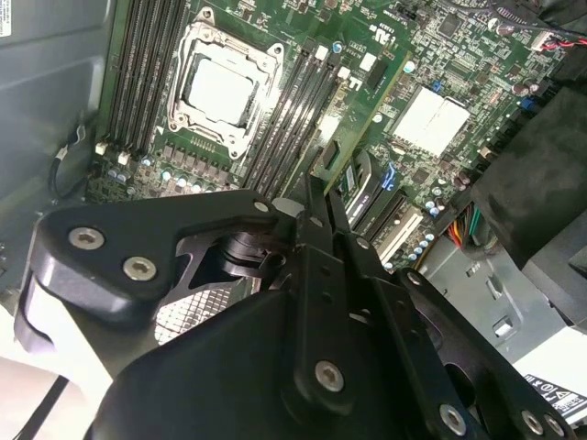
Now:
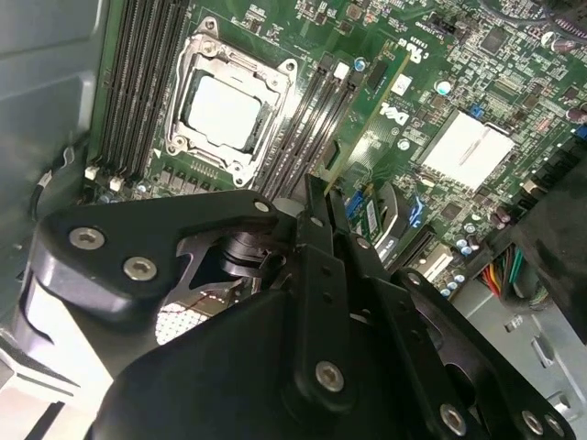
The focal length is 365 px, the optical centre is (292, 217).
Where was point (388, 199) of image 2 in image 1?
[364, 163]
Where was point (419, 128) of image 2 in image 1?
[390, 103]
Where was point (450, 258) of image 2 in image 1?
[420, 217]
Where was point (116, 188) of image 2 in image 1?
[124, 162]
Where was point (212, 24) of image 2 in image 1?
[209, 13]
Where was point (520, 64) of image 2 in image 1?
[472, 46]
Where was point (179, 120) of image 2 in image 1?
[180, 99]
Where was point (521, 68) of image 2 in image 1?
[473, 49]
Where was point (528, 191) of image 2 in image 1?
[484, 156]
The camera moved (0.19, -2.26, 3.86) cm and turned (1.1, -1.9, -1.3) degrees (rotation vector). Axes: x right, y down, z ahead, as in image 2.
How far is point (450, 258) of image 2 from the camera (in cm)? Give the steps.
Match in image 1: (420, 217)
Lens distortion: small
Corrected for the turn = (420, 217) rotated by (-1.1, 1.9, 1.3) degrees = (434, 227)
Parallax in y = 227 - 258 = -31 px
Pixels from centre = 227 - 217 = 10 px
Depth = (focal length * move down - pixels from centre * move ahead) / parallax = (365 * (-2.26) - 10 * 3.86) / (-31) = (-824.9 - 38.6) / (-31) = -863.5 / (-31) = 27.9 cm
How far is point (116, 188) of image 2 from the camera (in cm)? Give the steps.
Match in image 1: (124, 162)
Lens distortion: small
Corrected for the turn = (124, 162) rotated by (-1.1, 1.9, 1.3) degrees = (140, 166)
Parallax in x = 140 - 116 = 24 px
Pixels from centre = 140 - 292 = -152 px
Depth = (focal length * move right - pixels from centre * move ahead) / parallax = (365 * 0.19 - (-152) * 3.86) / 24 = (69.35 - (-586.72)) / 24 = 656.07 / 24 = 27.3 cm
